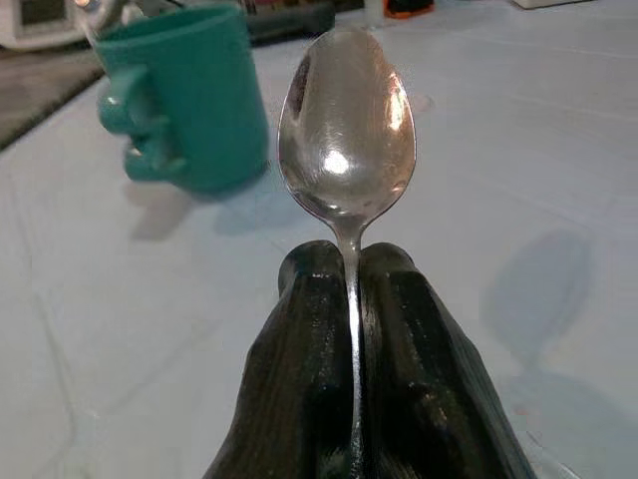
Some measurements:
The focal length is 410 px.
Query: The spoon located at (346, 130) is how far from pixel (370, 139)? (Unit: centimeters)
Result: 0.7 cm
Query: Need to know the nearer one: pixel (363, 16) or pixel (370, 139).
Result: Pixel (370, 139)
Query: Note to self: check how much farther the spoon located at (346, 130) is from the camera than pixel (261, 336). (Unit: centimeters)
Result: 4.8 cm
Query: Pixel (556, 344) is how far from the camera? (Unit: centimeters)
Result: 13.7 cm
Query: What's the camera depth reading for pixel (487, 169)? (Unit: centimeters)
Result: 22.6 cm
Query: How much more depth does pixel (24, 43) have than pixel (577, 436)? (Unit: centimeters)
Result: 57.9 cm
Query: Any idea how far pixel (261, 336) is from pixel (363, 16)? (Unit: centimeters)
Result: 57.9 cm
